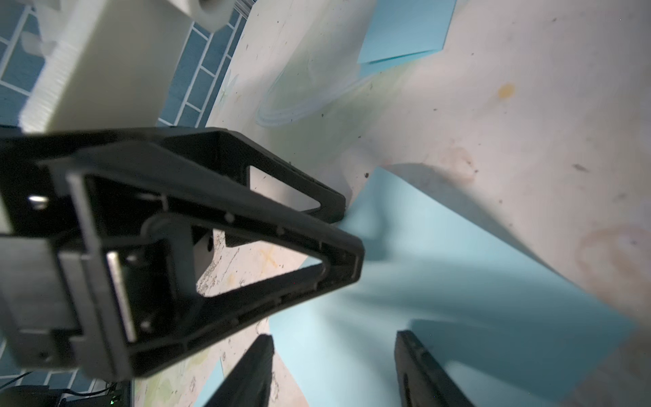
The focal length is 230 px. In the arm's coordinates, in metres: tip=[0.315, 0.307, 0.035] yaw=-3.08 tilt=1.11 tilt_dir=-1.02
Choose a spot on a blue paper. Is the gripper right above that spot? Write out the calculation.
Blue paper: pixel (514, 331)
Where the gripper would land: (364, 340)
Error right in the picture ≈ 0.059 m
Error up in the picture ≈ 0.004 m
Picture right, in the arm's axes = (cos(yaw), sin(yaw)) = (cos(-3.08), sin(-3.08)) = (-0.998, -0.062)
Picture up, in the arm's axes = (-sin(yaw), cos(yaw)) = (0.062, -0.998)
Move = error right × picture right + error up × picture up = 0.059 × (-0.998, -0.062) + 0.004 × (0.062, -0.998) = (-0.059, -0.008) m
Target = tip + move = (0.315, 0.307) + (-0.059, -0.008) = (0.256, 0.299) m
Distance to move = √((-0.059)² + (-0.008)²) = 0.060 m
Lined up (within 0.02 m)? 0.060 ≥ 0.02, so no
